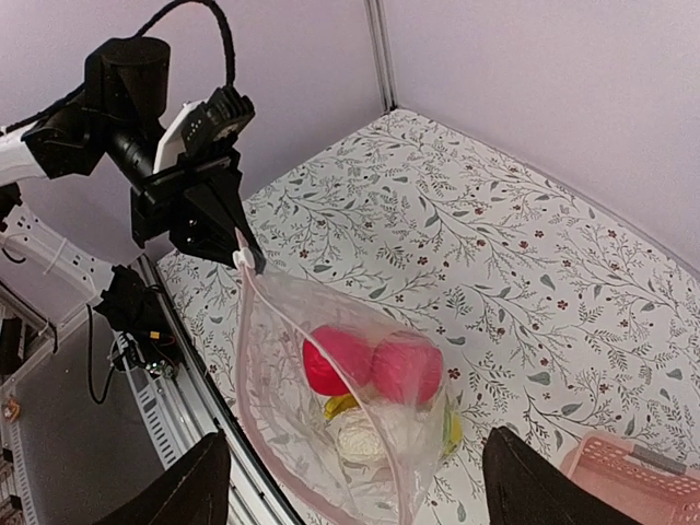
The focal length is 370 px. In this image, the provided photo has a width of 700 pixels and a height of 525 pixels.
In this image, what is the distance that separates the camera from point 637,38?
1.208 ft

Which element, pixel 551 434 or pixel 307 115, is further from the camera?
pixel 307 115

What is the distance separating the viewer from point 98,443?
1.580ft

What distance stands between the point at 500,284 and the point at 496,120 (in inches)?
15.07

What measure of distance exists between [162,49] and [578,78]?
0.610 metres

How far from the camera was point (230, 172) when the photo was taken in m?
0.304

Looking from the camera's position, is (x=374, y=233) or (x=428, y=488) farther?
(x=374, y=233)

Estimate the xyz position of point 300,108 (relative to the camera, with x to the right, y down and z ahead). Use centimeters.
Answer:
(-11.7, -34.7, 80.3)

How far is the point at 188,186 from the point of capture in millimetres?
252

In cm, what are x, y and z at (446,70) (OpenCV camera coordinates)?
(21.0, -41.7, 73.1)

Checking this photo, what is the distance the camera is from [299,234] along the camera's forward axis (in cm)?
69.0

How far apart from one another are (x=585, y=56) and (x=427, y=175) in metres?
0.385

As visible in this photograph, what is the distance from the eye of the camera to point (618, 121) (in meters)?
0.481

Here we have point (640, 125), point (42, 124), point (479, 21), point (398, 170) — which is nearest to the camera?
point (42, 124)

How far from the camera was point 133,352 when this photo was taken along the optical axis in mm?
583

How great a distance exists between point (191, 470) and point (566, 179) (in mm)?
770

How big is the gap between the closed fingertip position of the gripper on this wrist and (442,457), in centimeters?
37.9

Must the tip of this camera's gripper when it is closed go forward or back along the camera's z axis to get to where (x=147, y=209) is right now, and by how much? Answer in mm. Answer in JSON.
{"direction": "forward", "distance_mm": 146}

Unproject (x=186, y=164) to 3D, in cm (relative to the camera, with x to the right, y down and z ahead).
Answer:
(-12.7, -7.4, 26.3)

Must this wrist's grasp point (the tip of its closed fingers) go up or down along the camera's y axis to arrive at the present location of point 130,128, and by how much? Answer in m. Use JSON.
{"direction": "up", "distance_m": 0.164}

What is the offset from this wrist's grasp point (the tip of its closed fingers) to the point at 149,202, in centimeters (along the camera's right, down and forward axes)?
(-14.3, -9.2, 14.0)

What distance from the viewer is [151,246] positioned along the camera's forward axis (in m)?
0.750

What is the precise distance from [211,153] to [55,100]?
51.0 centimetres

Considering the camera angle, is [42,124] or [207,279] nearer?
[42,124]

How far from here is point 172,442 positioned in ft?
1.554

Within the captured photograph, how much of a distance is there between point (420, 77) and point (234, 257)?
0.751m

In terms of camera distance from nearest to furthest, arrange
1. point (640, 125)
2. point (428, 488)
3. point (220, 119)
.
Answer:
point (220, 119)
point (428, 488)
point (640, 125)
